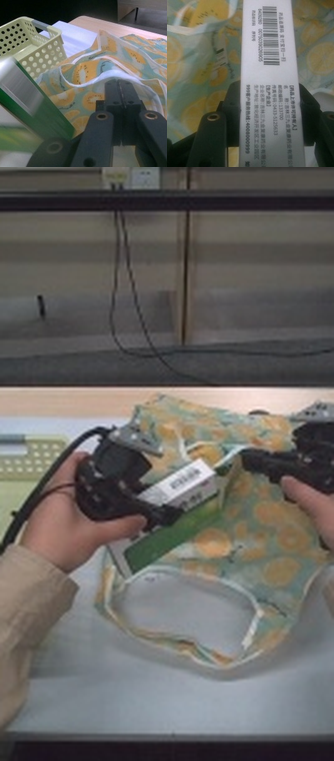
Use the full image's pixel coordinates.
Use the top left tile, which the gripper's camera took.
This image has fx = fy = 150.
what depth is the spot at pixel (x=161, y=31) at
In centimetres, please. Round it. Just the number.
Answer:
145
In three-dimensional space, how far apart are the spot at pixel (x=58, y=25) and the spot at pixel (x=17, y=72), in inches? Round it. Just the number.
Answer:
19
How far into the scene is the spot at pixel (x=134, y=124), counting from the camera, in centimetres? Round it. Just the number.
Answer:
8
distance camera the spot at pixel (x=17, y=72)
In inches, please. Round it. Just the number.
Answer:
4
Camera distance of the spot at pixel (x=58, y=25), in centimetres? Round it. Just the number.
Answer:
55
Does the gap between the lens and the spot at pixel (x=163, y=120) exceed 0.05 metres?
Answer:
Yep
